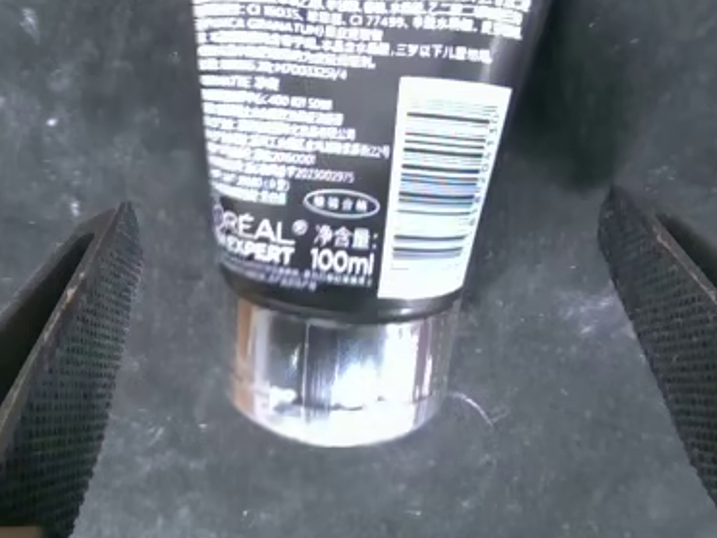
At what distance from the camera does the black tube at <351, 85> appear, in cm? 8.8
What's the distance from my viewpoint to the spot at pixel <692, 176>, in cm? 12.9
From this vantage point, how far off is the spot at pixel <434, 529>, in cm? 18.8
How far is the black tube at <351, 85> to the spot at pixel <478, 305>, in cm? 7.5
